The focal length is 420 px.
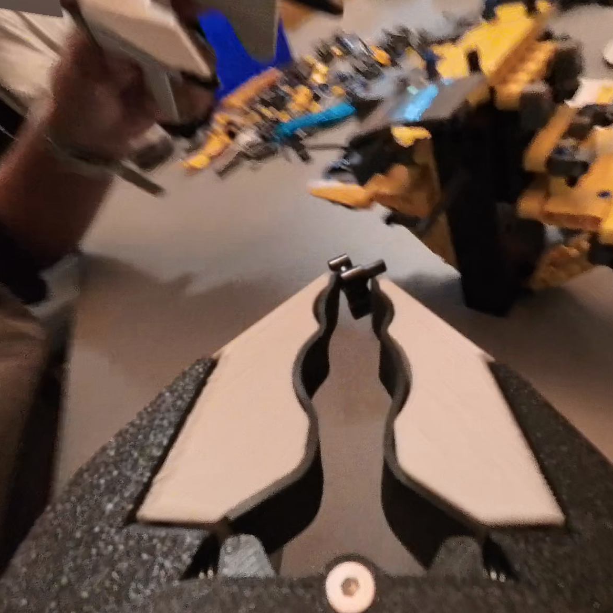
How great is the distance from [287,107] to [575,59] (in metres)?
0.422

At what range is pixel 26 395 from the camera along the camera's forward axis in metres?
0.291

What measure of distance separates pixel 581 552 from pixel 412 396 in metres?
0.037

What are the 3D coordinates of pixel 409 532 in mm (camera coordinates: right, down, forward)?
(19, 40, 72)

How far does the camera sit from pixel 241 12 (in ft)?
0.789

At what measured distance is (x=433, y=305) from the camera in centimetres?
24.0

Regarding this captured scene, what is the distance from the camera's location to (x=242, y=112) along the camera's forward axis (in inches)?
21.93

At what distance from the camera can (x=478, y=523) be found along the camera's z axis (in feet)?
0.195

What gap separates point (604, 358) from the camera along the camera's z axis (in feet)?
0.576

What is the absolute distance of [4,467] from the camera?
25.1 cm

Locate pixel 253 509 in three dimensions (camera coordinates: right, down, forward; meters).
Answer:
(-0.007, 0.031, 0.065)

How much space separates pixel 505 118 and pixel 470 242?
0.058m

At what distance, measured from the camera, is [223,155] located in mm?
516

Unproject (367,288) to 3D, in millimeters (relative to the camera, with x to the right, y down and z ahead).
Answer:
(23, -6, 144)

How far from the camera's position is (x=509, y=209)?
0.579 feet
